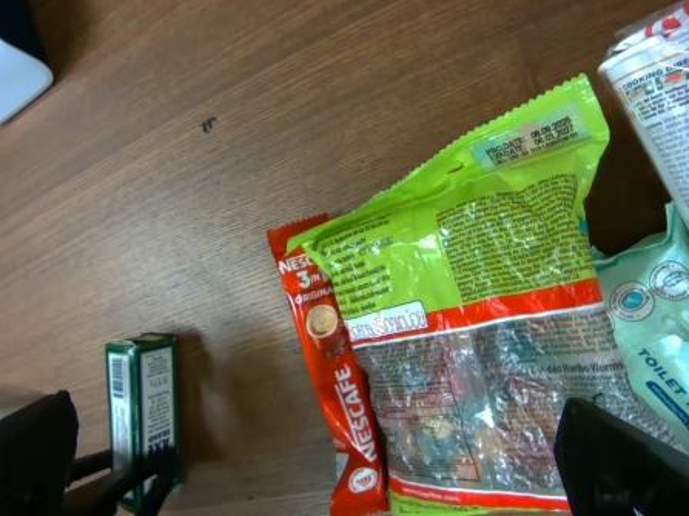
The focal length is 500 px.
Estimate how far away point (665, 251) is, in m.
0.178
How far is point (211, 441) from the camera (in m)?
0.301
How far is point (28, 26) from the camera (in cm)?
34.3
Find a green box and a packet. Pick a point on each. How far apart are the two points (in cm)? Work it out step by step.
Green box: pixel (141, 359), depth ≈ 27.7 cm
Packet: pixel (312, 298), depth ≈ 25.4 cm
Difference across the image ≈ 10.2 cm
Depth difference = 27.7 − 25.4 = 2.3 cm
Distance = √(difference across the image² + depth difference²) = √(10.2² + 2.3²) = 10.5 cm
